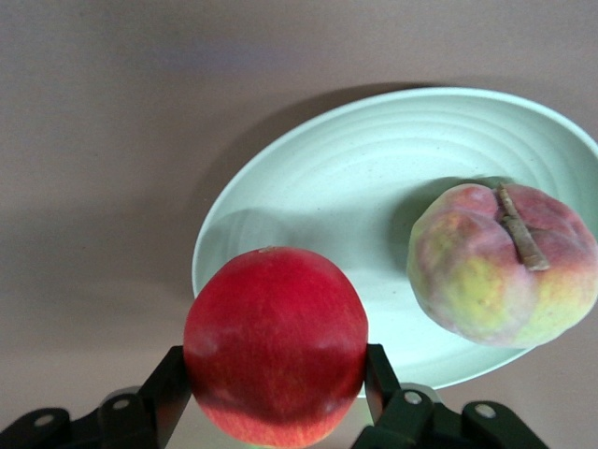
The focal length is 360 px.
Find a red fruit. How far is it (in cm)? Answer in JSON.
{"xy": [275, 341], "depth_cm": 12.4}
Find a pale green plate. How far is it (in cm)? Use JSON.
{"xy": [339, 189], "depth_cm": 17.9}
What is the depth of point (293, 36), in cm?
14.3
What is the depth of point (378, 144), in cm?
16.4
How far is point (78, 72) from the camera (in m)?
0.149
